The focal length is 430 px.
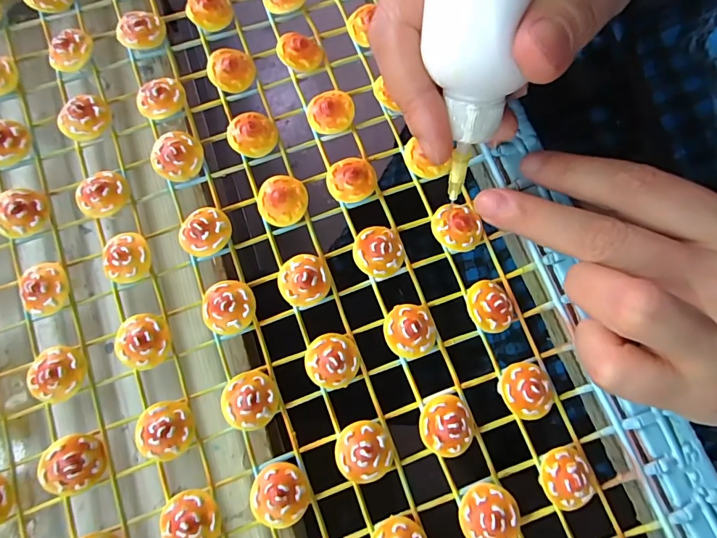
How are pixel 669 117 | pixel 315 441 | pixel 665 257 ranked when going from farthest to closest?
pixel 669 117
pixel 315 441
pixel 665 257

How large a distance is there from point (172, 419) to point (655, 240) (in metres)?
0.173

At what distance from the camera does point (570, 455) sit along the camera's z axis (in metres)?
0.148

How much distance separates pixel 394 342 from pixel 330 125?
9.2 cm

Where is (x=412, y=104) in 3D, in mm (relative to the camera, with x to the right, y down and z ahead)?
(17, -51, 132)

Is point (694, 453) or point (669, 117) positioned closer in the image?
point (694, 453)

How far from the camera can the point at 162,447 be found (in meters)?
0.149

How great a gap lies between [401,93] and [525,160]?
6.8cm

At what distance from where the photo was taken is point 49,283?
16.1 centimetres

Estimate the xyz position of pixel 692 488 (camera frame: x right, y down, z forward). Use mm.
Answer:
(117, 77, 149)

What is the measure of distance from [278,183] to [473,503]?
0.136 meters

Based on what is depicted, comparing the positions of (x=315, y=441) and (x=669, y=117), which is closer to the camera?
(x=315, y=441)

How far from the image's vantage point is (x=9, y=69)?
7.08 inches

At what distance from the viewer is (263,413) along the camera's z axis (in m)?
0.152

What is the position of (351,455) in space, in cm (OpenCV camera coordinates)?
(-0.2, 6.4, 14.6)

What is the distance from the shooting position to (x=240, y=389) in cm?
15.2

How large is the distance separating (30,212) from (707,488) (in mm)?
270

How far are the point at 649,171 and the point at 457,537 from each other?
5.55 inches

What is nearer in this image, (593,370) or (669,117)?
(593,370)

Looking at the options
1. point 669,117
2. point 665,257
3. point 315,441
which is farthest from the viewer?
point 669,117

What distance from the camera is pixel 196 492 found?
148 millimetres

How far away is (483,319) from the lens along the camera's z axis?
0.516ft

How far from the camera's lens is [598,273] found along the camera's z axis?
0.136 m
